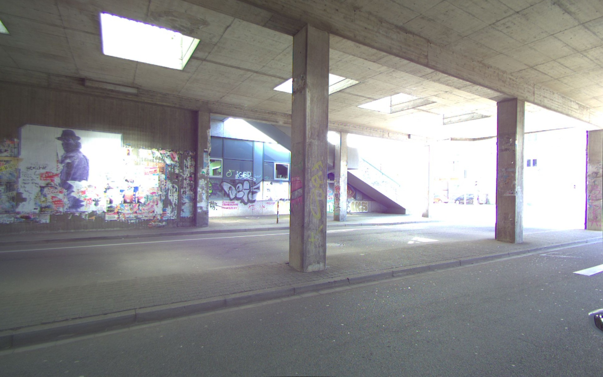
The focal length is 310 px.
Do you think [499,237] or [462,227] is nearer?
[499,237]

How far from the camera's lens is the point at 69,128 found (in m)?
10.2

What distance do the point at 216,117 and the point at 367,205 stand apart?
1175 cm

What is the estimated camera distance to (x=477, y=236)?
31.6 feet

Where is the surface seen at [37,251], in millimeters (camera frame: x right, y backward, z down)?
(-6214, -7225, 1357)

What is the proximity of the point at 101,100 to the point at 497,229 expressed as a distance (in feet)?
44.4

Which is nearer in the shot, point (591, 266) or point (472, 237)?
point (591, 266)

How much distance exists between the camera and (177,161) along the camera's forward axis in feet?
39.3

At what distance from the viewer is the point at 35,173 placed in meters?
9.81

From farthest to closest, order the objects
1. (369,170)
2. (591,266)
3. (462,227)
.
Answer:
(369,170) → (462,227) → (591,266)

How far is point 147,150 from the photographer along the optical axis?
11.5m

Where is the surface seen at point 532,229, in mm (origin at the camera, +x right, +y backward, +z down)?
(8615, -11628, 1406)

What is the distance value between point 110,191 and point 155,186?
1469 mm

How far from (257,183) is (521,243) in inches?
496

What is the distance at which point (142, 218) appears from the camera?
11.4 m

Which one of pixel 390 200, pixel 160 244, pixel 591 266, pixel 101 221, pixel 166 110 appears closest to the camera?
pixel 591 266

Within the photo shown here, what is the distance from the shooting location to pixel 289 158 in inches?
218

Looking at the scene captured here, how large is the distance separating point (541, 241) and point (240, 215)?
12804 mm

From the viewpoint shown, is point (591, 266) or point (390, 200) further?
point (390, 200)

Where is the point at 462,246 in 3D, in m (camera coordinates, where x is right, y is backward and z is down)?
(3.99, -7.77, 1.35)

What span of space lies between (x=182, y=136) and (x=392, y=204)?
591 inches

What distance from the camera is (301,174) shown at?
5206 mm

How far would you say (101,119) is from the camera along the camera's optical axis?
35.1 ft
